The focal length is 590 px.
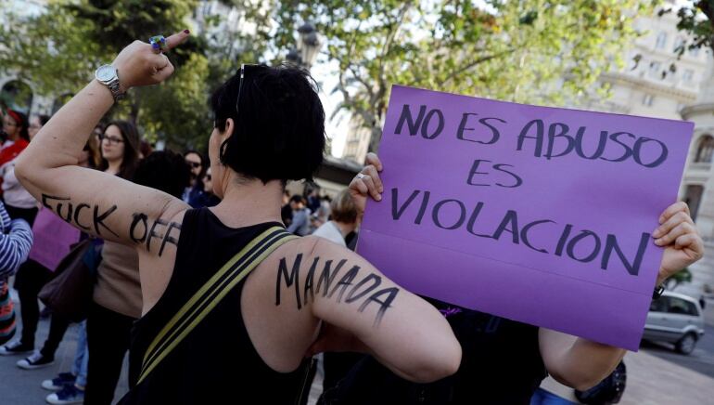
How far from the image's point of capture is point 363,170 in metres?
1.76

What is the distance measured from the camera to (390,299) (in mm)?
1221

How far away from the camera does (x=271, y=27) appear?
14.0 metres

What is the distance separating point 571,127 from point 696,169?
38.1 metres

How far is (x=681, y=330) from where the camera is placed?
13305 mm

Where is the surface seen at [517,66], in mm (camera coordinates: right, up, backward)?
(4808, 4060, -17516)

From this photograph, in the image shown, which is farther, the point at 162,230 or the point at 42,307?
the point at 42,307

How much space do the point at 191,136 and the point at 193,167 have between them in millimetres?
24992

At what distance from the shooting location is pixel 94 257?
341 cm

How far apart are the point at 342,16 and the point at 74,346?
10271 millimetres

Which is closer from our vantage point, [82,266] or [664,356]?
[82,266]

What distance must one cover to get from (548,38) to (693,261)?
1422 centimetres

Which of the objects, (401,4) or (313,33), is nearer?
(313,33)

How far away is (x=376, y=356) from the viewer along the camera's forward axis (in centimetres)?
124

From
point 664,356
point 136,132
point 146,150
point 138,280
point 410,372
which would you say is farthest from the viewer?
point 664,356

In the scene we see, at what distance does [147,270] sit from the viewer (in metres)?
1.49

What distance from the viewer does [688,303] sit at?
13.6m

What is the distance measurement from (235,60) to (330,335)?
1159 inches

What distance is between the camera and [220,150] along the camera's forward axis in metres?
1.50

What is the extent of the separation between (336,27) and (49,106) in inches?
1137

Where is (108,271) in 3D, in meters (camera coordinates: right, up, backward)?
(-1.41, -0.39, -3.31)

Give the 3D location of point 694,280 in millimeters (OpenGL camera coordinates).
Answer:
(17434, -4053, -30312)

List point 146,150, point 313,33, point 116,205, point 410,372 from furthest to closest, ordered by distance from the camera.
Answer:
point 313,33, point 146,150, point 116,205, point 410,372
